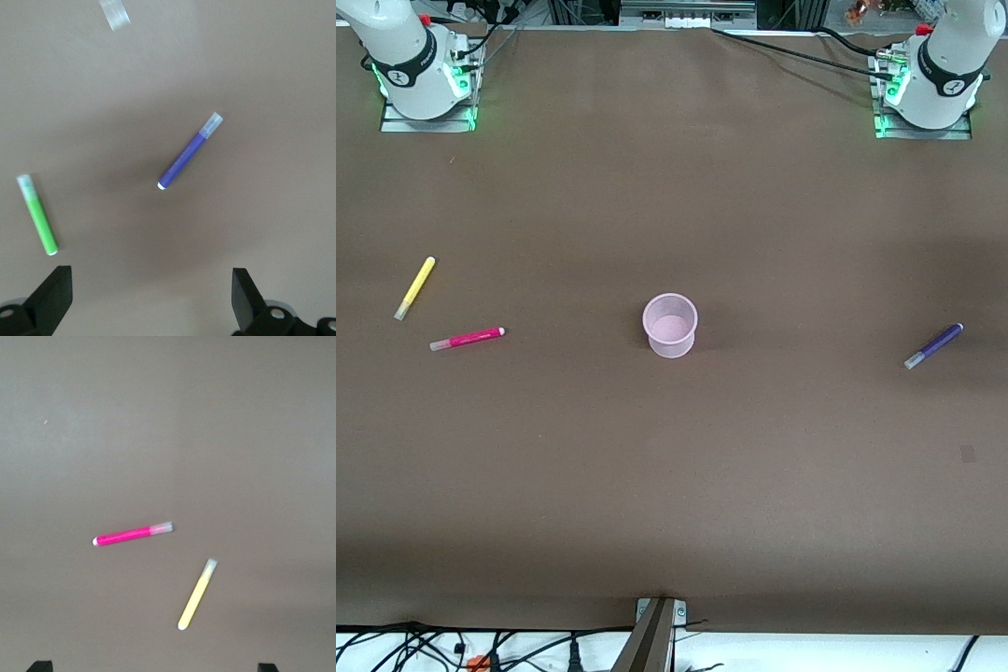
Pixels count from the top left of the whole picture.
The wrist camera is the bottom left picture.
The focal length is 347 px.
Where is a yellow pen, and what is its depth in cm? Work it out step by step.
Location: (197, 593)
Opposite edges: (180, 630), (213, 559)
Size in pixels = sqrt((213 - 180)^2 + (630 - 559)^2) = 78 px
Physical size: about 13.6 cm
Distance = focal length * physical size / size in pixels = 347 * 13.6 / 78 = 60.5 cm
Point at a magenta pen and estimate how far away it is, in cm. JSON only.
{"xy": [131, 534], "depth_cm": 57.6}
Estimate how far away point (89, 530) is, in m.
0.580
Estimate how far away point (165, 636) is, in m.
0.609
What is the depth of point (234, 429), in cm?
54.3
